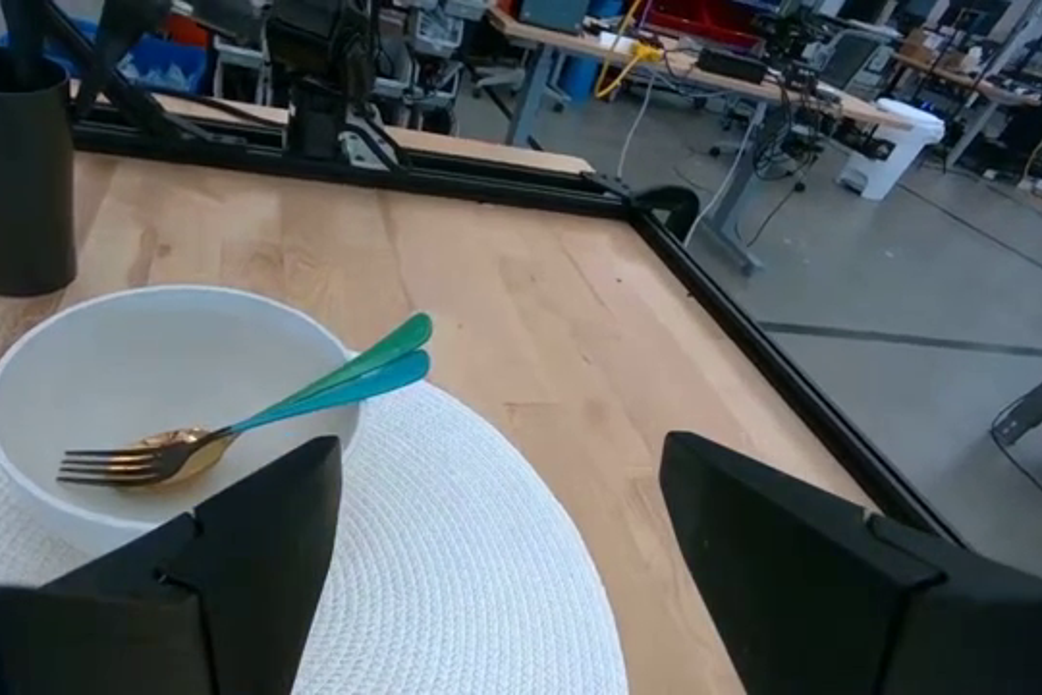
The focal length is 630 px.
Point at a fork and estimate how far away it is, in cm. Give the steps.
Position in the image: (116, 466)
Endpoints: (67, 482), (416, 381)
Span in the image = √((416 - 67)² + (482 - 381)²) = 363 px
Physical span ≈ 16.3 cm
Depth = focal length · physical span / span in the image = 630 · 16.3 / 363 = 28.3 cm
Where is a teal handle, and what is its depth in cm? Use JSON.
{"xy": [404, 369], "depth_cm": 28.2}
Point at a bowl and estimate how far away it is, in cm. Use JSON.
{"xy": [176, 356], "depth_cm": 32.1}
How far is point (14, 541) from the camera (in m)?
0.266
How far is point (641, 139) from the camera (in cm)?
387.3
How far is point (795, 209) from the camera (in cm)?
372.1
